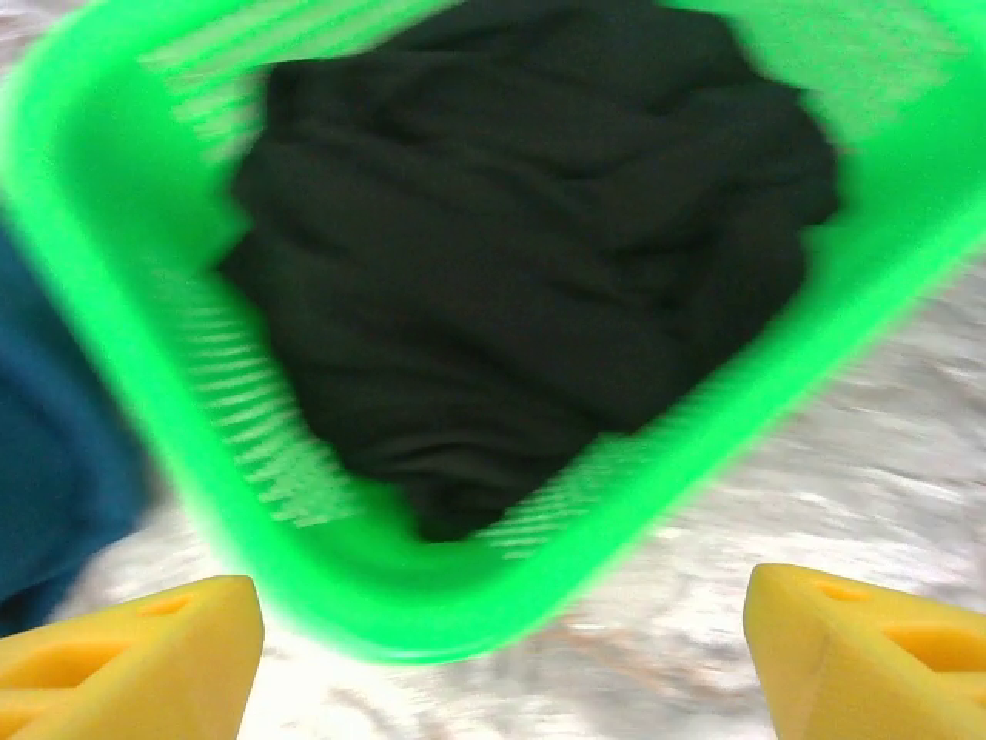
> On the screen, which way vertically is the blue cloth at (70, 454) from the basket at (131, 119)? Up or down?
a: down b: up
a: down
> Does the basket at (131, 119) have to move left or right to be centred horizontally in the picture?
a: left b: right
b: right
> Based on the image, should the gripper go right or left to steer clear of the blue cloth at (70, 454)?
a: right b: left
a: right
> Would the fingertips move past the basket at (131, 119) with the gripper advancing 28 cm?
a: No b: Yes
b: Yes
